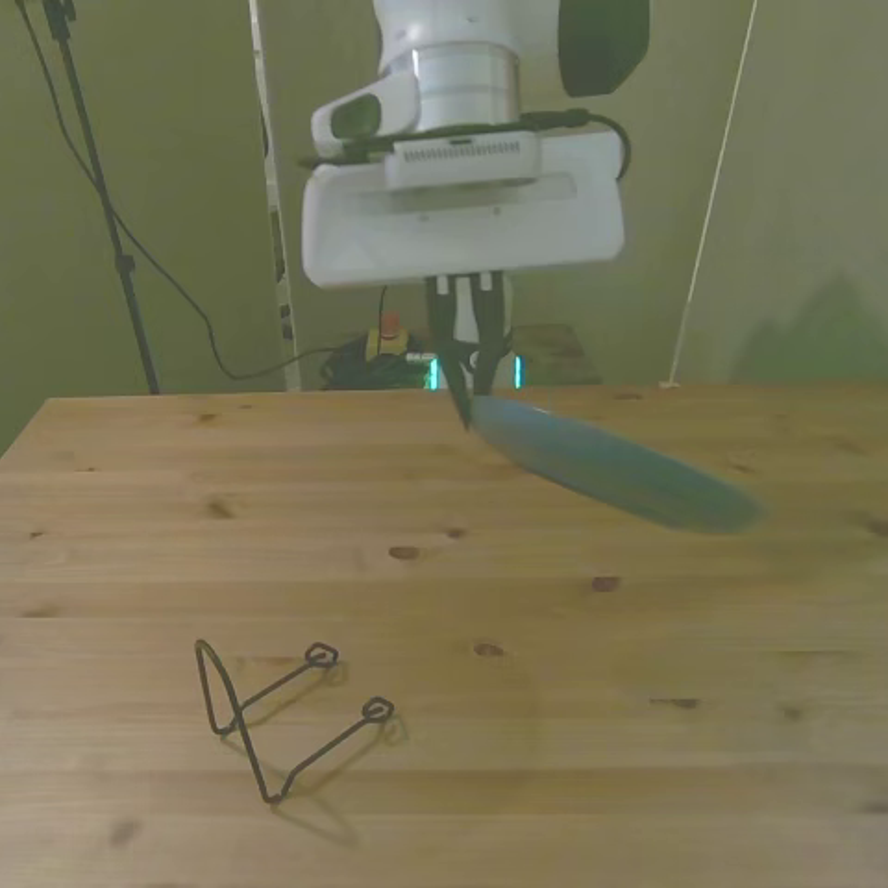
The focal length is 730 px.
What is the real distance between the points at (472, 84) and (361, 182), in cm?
8.5
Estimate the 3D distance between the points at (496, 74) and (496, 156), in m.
0.044
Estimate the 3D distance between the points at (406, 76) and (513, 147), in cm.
7.6
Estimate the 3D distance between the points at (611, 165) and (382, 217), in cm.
14.2
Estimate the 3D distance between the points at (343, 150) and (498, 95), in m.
0.096
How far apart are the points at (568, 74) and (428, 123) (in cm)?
14.3
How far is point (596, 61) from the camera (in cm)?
48.3
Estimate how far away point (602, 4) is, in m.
0.462
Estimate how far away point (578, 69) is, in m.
0.490
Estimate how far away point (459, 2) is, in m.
0.413
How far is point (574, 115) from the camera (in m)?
0.448
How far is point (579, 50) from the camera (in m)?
0.480
